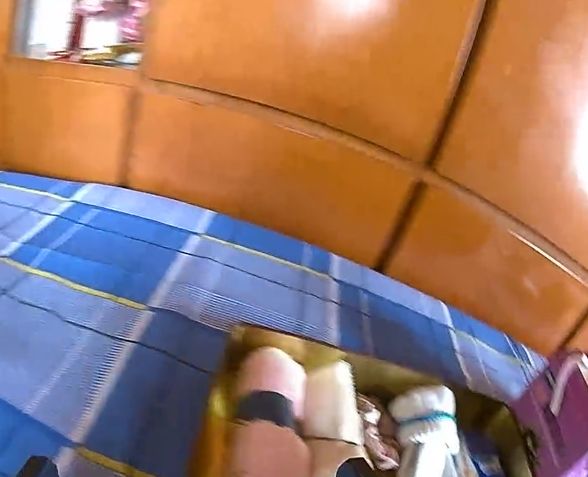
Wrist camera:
### Looking at this photo, what's the depth of the spot at pixel (98, 52) (centimeters)? Just the number.
54.3

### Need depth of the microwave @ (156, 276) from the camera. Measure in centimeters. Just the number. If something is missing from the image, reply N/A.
N/A

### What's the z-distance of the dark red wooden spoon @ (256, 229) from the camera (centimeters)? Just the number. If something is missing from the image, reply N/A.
N/A

### In this picture, how far from the camera is the spot at pixel (326, 259) (centimeters)? Just the number.
54.2

